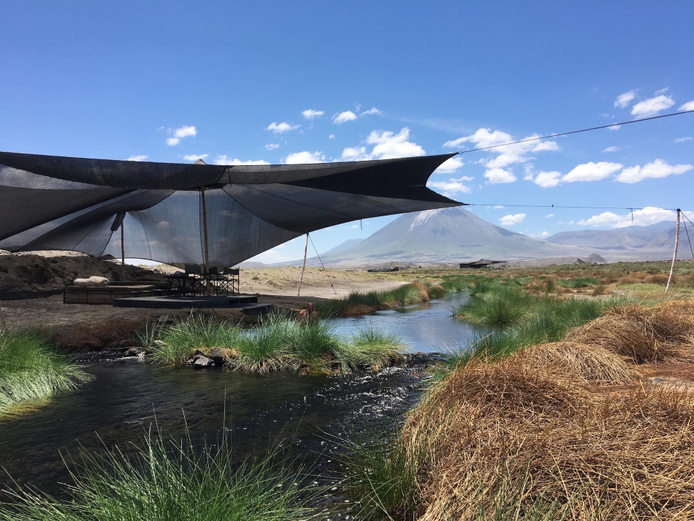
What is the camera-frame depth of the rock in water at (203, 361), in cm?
769.1
